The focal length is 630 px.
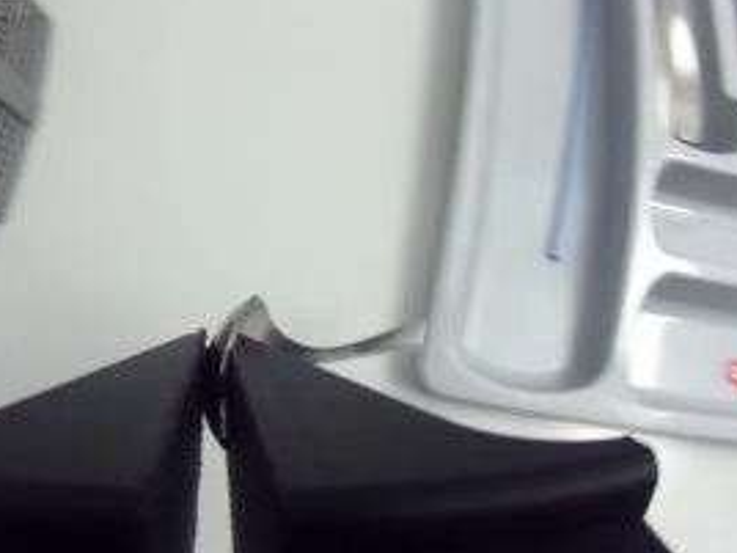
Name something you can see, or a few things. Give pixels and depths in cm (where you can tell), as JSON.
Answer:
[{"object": "thin metal utensil", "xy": [309, 345]}, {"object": "blue stick", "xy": [570, 163], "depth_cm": 30.9}]

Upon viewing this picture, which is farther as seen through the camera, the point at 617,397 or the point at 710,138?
the point at 710,138

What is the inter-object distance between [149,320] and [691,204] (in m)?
0.284

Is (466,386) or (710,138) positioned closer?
(466,386)

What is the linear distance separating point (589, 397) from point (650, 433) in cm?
5.9

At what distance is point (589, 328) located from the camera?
11.35 inches

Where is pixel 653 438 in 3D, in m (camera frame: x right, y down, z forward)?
(0.145, 0.083, 0.284)

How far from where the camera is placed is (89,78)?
0.337 meters

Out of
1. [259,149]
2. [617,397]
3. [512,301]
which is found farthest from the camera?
[259,149]

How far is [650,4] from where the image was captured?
0.895 feet

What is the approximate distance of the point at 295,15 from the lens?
337mm

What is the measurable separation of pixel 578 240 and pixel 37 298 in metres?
0.289

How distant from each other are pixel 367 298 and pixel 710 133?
210mm

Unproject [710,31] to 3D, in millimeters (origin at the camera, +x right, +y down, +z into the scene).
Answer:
(207, -127, 304)

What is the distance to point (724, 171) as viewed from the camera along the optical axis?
0.261 meters

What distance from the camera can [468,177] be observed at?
0.269 meters

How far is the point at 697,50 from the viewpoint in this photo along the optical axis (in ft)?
1.034

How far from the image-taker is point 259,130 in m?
0.324
